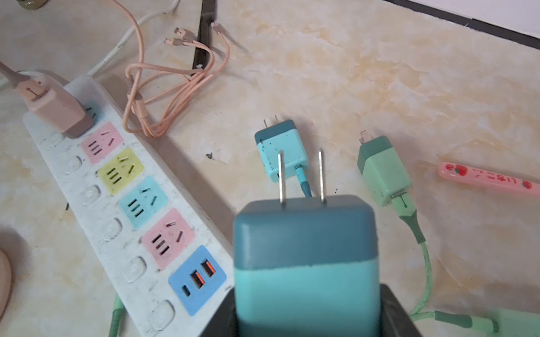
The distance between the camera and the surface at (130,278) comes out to 24.2 cm.
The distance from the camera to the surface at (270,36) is 36.4 cm.
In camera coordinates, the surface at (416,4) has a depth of 35.9 cm.
